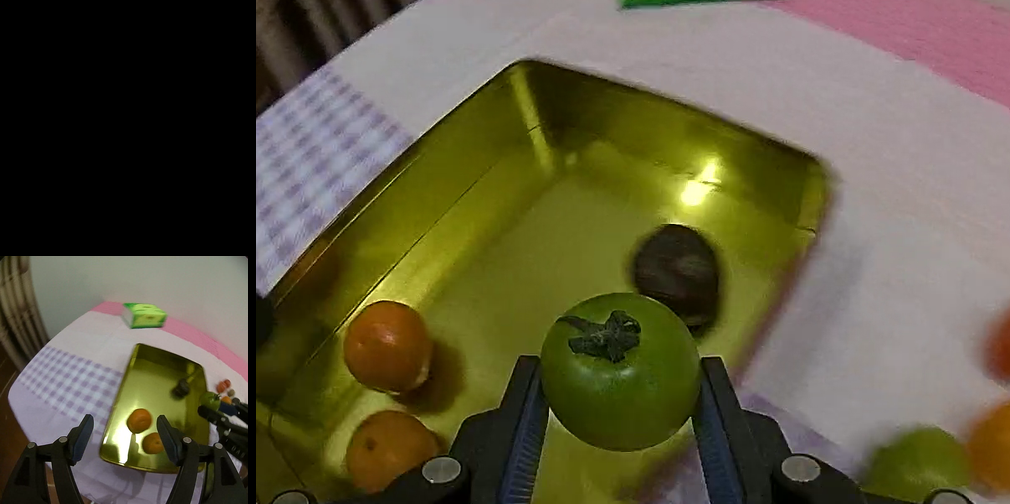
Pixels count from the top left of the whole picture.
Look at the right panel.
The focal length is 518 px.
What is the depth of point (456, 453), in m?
0.08
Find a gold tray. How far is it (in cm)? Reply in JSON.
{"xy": [471, 205], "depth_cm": 26.5}
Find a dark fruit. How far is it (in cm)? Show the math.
Pixel: (677, 273)
Edge pixels: (641, 240), (721, 303)
Size in pixels = √((721 - 641)² + (303 - 240)²) = 102 px
Actual size ≈ 4.0 cm
Distance from the camera = focal length · actual size / size in pixels = 518 · 4.0 / 102 = 20.3 cm
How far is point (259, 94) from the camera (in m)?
0.94
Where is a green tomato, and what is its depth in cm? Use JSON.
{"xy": [619, 382], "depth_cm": 10.2}
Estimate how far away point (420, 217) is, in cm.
25.1
